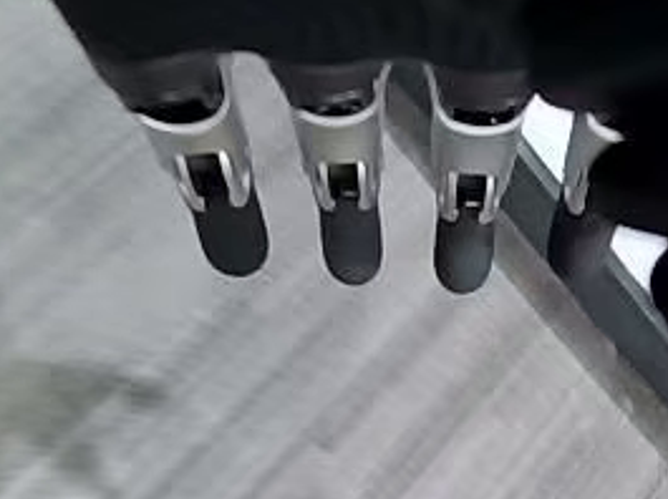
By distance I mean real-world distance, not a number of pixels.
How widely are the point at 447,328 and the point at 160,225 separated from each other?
0.23 metres

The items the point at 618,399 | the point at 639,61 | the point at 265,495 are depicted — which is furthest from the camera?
the point at 618,399

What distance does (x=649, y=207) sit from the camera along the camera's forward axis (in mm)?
59

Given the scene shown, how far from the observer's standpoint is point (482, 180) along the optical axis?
0.17 metres

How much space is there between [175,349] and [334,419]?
124 mm

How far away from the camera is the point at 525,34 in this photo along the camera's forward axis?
6.5 centimetres

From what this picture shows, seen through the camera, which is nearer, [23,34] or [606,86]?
[606,86]

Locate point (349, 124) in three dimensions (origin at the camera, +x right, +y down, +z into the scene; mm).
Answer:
(4, -25, 175)

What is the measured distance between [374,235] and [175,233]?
412mm

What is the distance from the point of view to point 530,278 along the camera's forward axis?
67.8 cm

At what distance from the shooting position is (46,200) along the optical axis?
58.6 centimetres

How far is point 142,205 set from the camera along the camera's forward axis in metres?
0.60

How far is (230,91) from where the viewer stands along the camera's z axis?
0.491 feet

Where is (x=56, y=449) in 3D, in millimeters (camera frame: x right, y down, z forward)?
(-182, 134, 544)

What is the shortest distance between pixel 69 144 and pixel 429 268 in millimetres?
267

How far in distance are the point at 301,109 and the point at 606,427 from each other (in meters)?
0.57

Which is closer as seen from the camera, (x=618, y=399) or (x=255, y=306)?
(x=255, y=306)

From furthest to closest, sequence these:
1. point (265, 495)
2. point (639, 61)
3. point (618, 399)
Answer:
1. point (618, 399)
2. point (265, 495)
3. point (639, 61)

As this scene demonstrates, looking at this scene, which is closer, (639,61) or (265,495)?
(639,61)

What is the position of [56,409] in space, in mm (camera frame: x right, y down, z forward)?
(-182, 109, 551)

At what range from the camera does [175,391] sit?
0.57 metres

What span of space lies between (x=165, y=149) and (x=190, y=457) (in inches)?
17.30

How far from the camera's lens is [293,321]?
0.61 meters
